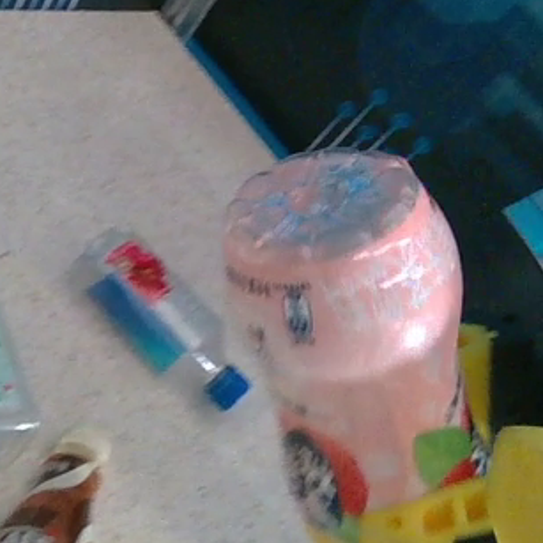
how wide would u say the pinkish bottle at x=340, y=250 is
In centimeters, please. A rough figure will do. about 6 centimeters
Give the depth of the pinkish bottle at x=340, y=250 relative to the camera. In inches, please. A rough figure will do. about 7 inches
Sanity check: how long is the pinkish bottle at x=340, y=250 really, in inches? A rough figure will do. about 4 inches
